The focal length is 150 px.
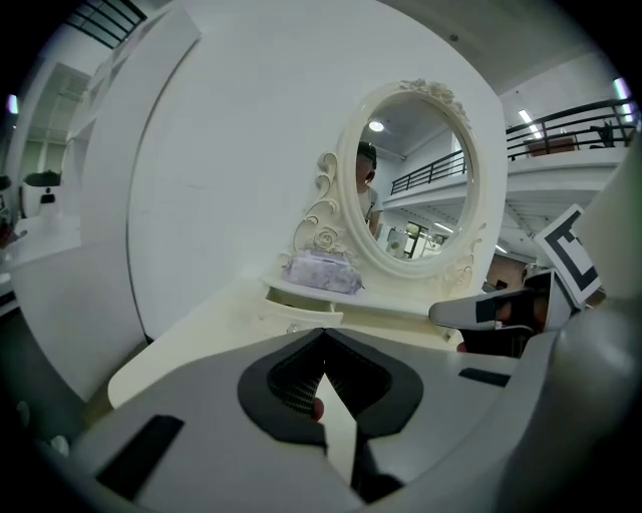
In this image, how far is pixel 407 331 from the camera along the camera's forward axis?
1.276ft

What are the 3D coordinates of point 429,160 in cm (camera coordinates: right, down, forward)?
(342.9, -306.3, 379.8)

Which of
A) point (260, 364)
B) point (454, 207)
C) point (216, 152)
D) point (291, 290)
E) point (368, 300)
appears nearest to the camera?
point (260, 364)

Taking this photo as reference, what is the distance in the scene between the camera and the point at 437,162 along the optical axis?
11.720 ft

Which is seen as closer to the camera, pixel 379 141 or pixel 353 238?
pixel 353 238

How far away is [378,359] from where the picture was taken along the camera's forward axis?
6.4 centimetres

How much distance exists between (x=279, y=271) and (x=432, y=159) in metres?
5.752

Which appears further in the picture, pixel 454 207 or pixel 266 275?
pixel 454 207

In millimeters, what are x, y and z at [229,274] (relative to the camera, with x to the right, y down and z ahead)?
(-315, 61, 463)

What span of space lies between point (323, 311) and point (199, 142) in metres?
0.663

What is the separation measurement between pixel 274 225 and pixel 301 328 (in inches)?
11.77

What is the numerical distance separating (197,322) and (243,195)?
358mm

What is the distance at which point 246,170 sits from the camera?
0.392m

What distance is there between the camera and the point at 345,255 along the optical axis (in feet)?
1.381

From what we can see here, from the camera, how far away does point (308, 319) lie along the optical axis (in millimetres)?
259

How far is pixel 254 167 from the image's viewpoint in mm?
391

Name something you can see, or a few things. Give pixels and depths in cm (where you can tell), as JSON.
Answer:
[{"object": "purple packet", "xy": [321, 271], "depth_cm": 31.0}, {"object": "oval mirror", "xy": [417, 181]}, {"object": "person", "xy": [367, 194]}, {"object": "open drawer", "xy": [301, 309]}]

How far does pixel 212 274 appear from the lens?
18.20 inches
